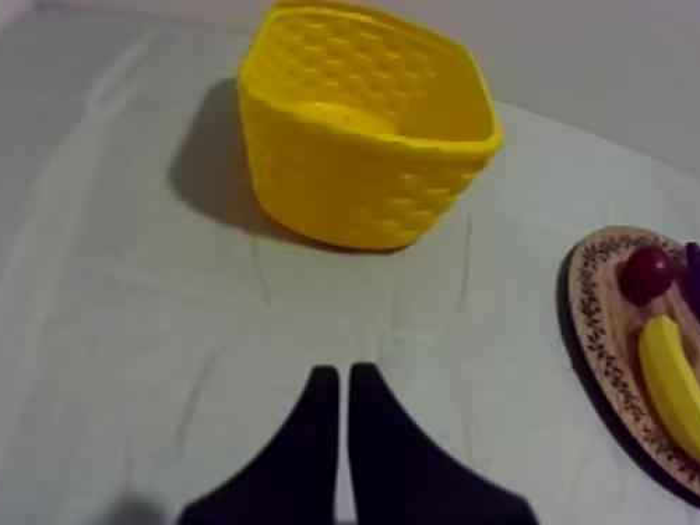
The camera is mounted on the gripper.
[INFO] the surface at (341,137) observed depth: 325 mm
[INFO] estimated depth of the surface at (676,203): 649 mm
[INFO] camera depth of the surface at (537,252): 480 mm
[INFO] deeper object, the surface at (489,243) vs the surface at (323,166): the surface at (489,243)
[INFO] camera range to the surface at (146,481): 253 mm
